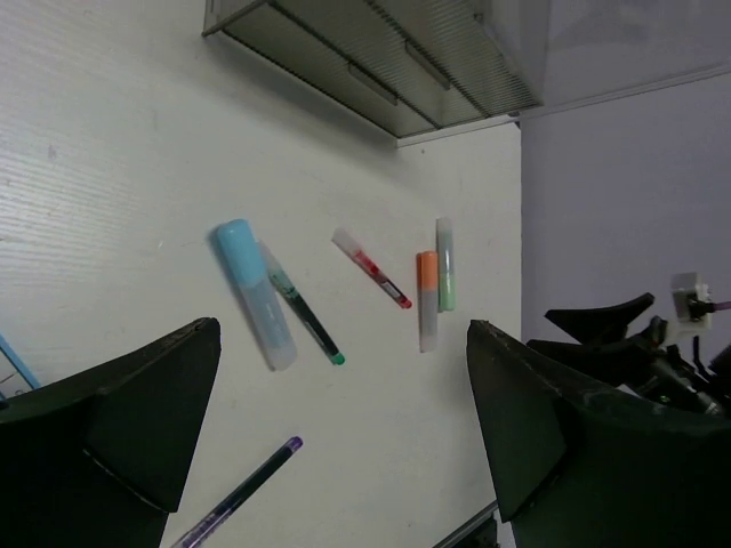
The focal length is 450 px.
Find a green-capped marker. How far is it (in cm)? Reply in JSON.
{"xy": [446, 265], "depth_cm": 56.8}
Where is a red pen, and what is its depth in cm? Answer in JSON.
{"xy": [370, 268], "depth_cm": 44.6}
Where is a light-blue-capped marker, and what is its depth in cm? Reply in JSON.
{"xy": [255, 292], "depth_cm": 31.7}
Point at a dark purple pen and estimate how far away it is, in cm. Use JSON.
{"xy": [235, 494], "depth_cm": 31.1}
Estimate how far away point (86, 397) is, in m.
0.082
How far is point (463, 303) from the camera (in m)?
0.629
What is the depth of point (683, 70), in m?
0.348
